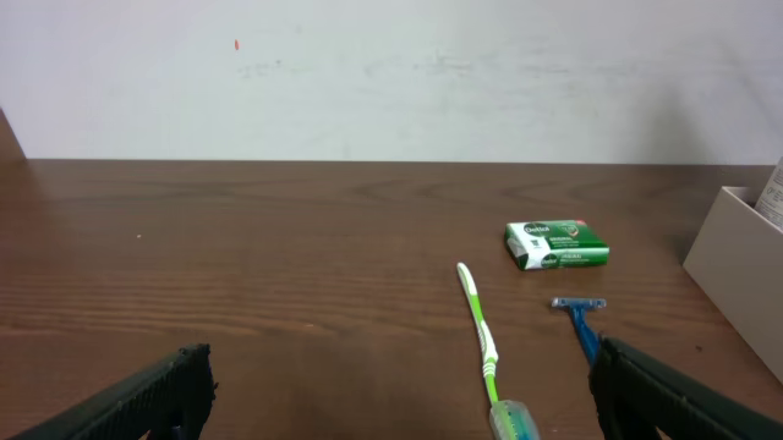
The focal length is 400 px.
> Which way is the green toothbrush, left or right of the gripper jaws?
Right
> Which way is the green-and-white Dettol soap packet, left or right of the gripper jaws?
Right
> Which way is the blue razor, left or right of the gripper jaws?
Right
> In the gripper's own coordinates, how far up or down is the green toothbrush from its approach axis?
14.7 centimetres down
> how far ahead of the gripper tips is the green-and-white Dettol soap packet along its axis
Approximately 26.3 centimetres
